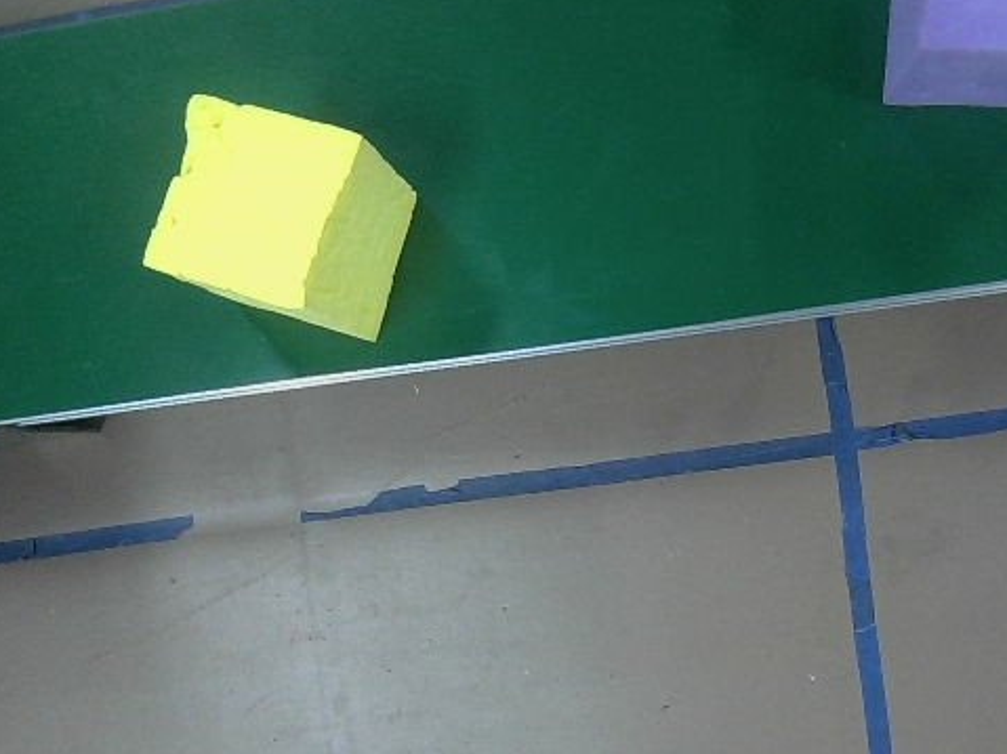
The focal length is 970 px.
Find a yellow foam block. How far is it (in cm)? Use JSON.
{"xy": [286, 215], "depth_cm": 30.3}
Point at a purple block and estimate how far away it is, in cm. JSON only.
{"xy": [993, 47], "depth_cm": 32.0}
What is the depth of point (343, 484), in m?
0.451
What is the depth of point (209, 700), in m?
0.458
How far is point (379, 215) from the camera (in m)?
0.336
